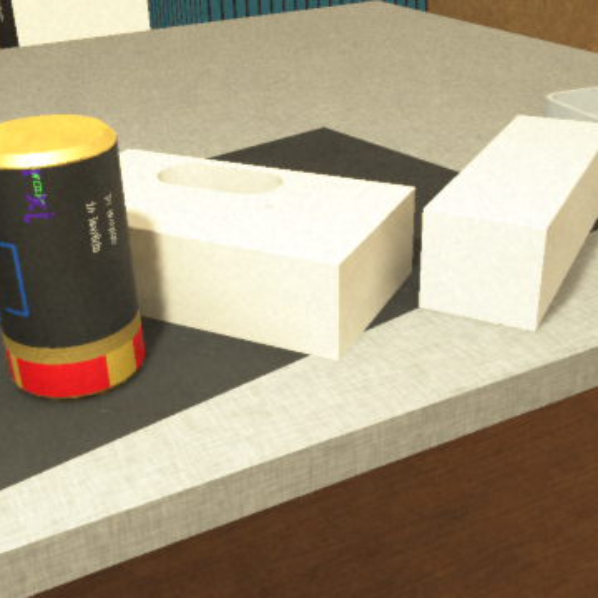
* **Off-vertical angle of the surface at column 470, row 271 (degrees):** 0 degrees
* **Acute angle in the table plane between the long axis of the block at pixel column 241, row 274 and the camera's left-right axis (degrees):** 26 degrees
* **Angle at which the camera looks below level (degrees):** 28 degrees
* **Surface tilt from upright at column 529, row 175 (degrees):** 90 degrees
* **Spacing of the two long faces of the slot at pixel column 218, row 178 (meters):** 0.04 m
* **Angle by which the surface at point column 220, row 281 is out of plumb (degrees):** 0 degrees
